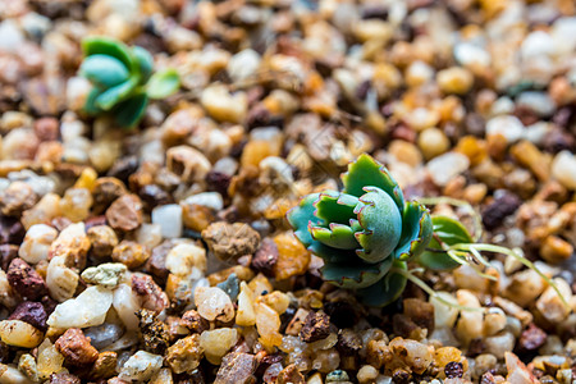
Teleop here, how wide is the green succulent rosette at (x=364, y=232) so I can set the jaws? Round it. 2 cm
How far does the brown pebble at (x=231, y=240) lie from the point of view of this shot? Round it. 14 cm
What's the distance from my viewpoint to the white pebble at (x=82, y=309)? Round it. 12 cm
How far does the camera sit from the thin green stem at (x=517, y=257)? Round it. 13 cm
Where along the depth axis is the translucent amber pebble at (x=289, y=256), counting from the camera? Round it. 14 cm
